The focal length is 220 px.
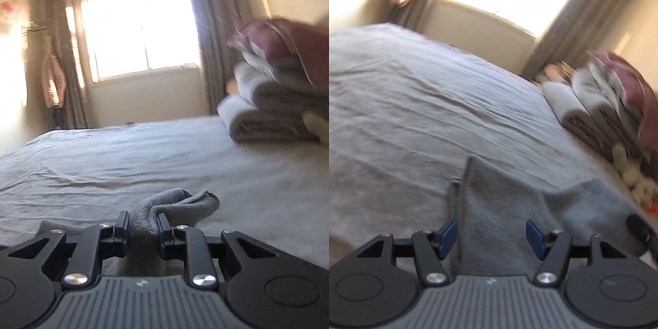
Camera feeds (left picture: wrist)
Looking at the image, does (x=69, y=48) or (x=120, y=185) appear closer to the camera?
(x=120, y=185)

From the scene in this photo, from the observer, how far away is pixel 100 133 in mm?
1446

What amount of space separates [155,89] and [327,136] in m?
2.222

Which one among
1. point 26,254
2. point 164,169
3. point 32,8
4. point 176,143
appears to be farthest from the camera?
point 32,8

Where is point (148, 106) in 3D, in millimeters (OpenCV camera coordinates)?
(-190, -702, 2600)

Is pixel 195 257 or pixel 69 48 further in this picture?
pixel 69 48

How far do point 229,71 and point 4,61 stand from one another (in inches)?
98.72

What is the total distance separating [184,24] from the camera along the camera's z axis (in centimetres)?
230.0

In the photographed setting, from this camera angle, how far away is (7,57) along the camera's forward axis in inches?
68.08

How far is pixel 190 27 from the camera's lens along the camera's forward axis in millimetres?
2303

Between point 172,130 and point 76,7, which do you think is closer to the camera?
point 172,130

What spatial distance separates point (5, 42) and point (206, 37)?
225.7 cm

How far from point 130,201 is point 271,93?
61.6 cm

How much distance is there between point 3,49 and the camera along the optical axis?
1.651 metres

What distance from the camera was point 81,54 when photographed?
2.441m

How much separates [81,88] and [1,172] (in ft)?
6.319

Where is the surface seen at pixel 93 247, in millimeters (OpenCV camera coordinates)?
(-25, 30, 73)

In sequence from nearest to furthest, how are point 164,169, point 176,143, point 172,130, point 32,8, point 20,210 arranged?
point 20,210 < point 164,169 < point 176,143 < point 172,130 < point 32,8

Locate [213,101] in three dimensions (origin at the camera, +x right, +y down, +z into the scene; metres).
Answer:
(0.558, -0.698, 2.353)

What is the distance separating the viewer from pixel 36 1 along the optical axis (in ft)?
6.580

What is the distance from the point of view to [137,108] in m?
2.619

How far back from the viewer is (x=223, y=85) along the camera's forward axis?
230.1cm

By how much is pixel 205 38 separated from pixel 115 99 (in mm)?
1338
